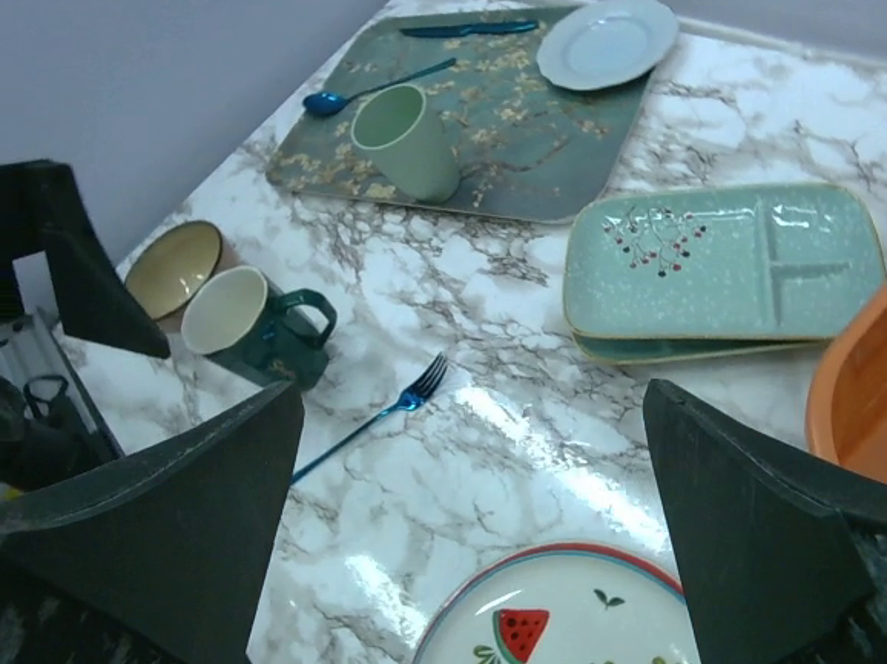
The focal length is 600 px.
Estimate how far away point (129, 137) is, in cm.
77.9
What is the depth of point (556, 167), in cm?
59.2
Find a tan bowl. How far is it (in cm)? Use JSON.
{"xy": [192, 250], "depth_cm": 66.2}
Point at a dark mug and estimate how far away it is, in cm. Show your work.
Location: (240, 322)
Endpoints: (191, 301), (326, 353)
Size in the image = sqrt((326 - 191)**2 + (353 - 301)**2) = 145 px
Real size ~ 12.1 cm
Depth = focal length * real size / size in the image = 600 * 12.1 / 145 = 50.1 cm
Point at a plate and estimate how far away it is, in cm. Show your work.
Location: (605, 43)
Endpoints: (537, 63), (677, 23)
Size in the image = sqrt((677 - 537)**2 + (63 - 23)**2) = 146 px
Real size ~ 15.0 cm
Depth = focal length * real size / size in the image = 600 * 15.0 / 146 = 61.6 cm
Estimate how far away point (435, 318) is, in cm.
55.6
